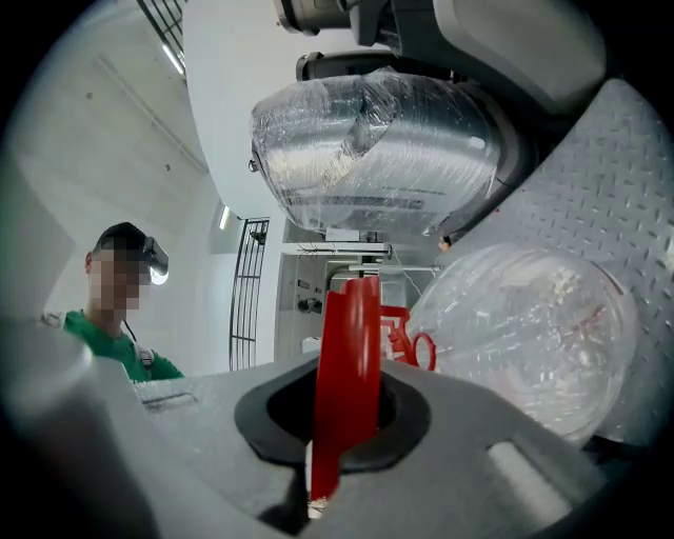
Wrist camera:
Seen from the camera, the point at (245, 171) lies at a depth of 218.5 cm.
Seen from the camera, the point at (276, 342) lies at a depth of 334.8 cm.
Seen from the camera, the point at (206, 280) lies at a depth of 377.6 cm.
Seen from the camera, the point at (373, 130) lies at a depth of 34.6 cm.
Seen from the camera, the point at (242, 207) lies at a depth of 330.0 cm.
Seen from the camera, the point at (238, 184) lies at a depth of 250.2 cm.
